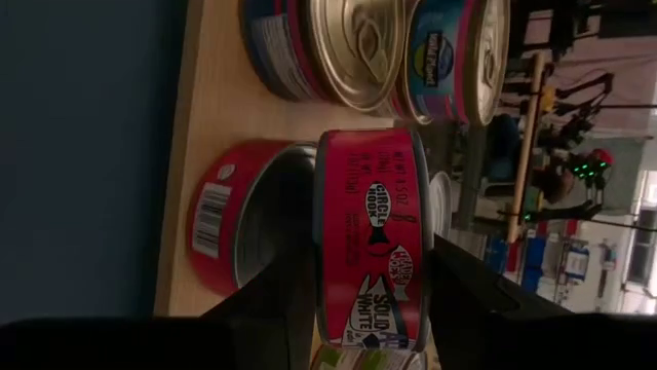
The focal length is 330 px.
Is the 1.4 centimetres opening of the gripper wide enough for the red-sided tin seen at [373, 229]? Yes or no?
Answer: no
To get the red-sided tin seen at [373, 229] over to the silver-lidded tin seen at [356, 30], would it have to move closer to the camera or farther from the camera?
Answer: farther
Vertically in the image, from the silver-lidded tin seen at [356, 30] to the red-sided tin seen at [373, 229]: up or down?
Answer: down
